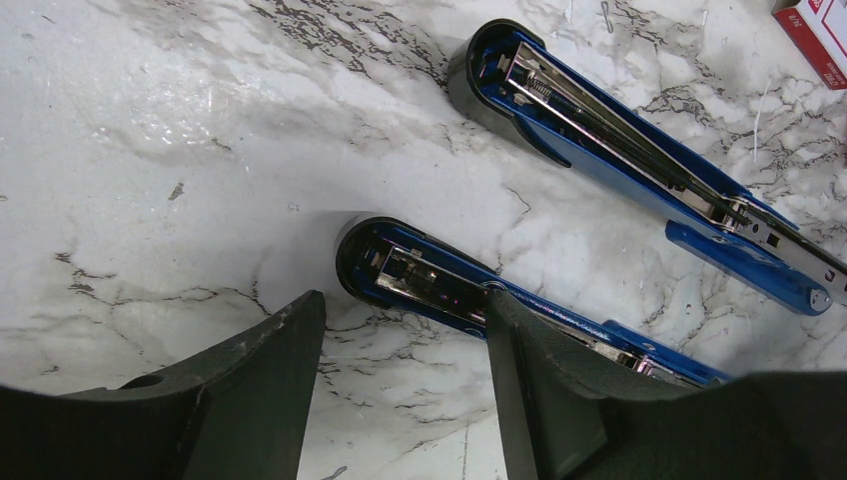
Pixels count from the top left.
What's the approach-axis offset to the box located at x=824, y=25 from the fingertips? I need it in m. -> approximately 0.130 meters
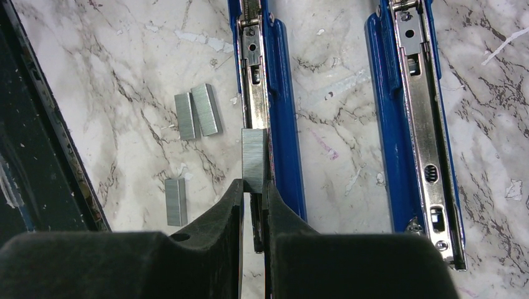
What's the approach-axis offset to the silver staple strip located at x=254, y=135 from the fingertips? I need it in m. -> approximately 0.020 meters
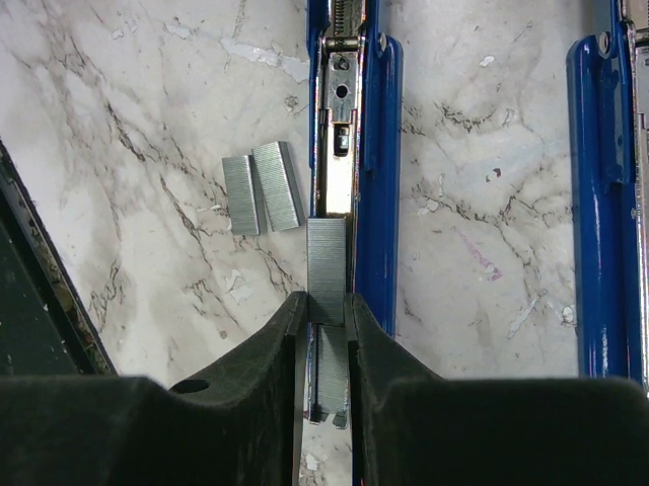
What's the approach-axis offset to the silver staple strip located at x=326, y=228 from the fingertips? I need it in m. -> approximately 0.016 meters
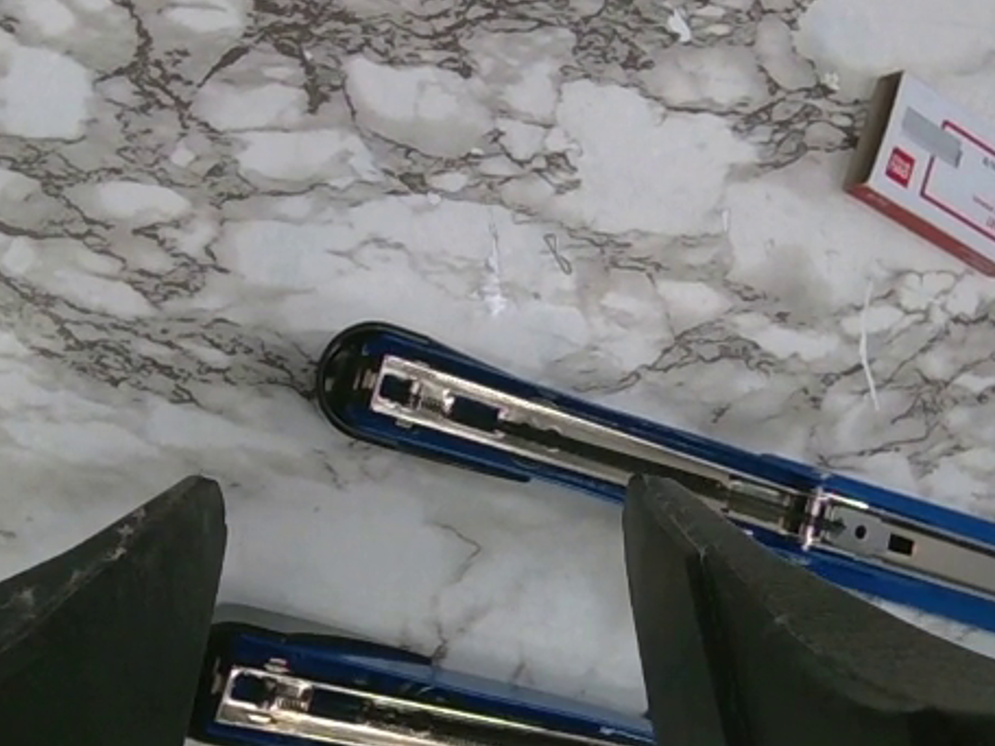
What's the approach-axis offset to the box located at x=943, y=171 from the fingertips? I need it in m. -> approximately 0.155 meters
